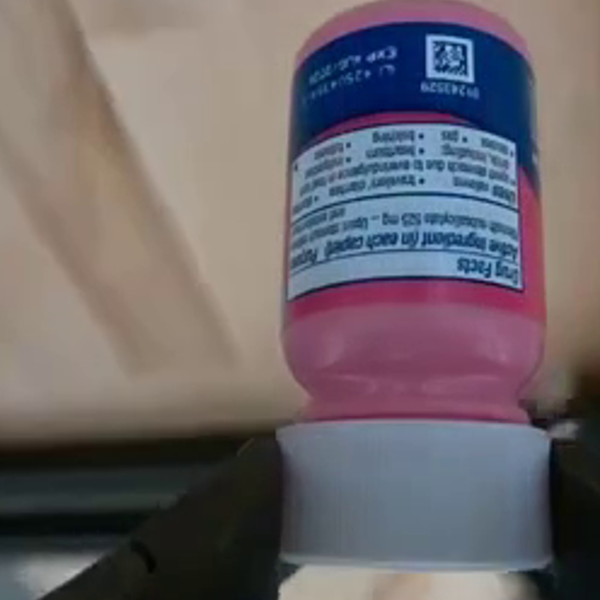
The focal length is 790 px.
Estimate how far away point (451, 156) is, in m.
0.101
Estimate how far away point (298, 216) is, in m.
0.110
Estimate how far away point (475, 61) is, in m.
0.106
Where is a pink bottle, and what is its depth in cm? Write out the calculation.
Pixel: (414, 202)
Edges: (288, 208), (537, 211)
Size in pixels = √((537 - 288)² + (211 - 208)²) = 249 px
Real size ≈ 3.4 cm
Depth = focal length × real size / size in pixels = 790 × 3.4 / 249 = 10.8 cm
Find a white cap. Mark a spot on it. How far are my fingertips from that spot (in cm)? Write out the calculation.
Where the fingertips would meet: at (424, 469), depth ≈ 10.9 cm
White cap: at (414, 489), depth ≈ 9.3 cm
Forward = object depth - fingertip depth = 9.3 - 10.9 = -1.6 cm
Right of the fingertips ≈ -0.3 cm
Down from the fingertips ≈ 0.0 cm
Straight-line distance = √(forward² + right² + down²) = √((-1.6)² + (-0.3)² + 0.0²) = 1.6 cm
